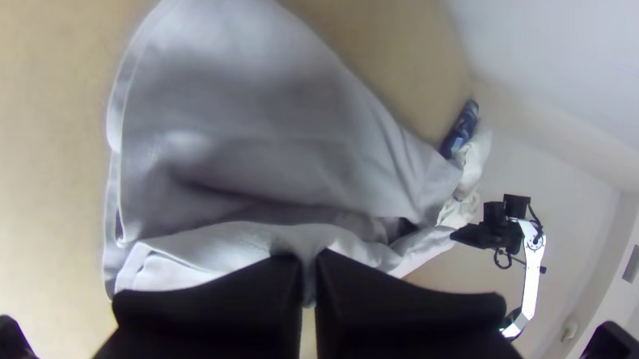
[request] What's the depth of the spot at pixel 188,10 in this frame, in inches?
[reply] 4.4 in
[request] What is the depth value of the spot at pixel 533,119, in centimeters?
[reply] 108.9 cm
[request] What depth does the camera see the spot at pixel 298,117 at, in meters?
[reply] 0.189 m
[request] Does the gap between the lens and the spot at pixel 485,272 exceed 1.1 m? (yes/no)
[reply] yes
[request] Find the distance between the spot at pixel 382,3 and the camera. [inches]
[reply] 9.1 in
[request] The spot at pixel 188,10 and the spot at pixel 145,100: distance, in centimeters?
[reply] 5.2 cm
